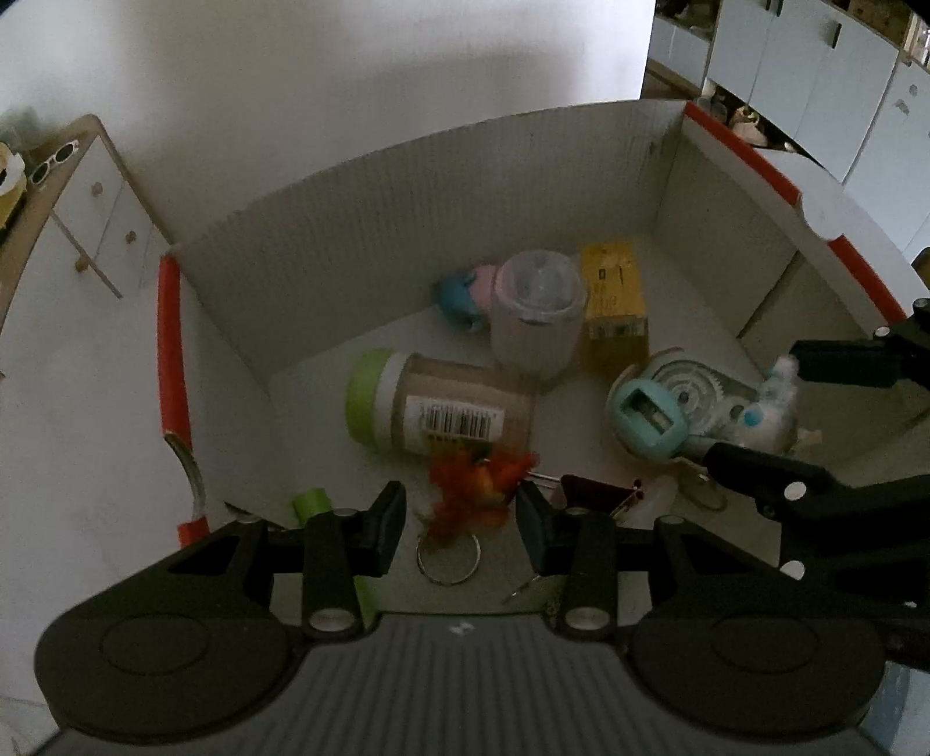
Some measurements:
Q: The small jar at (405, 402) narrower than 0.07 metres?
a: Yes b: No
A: a
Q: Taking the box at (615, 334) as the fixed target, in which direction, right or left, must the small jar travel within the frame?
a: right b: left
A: a
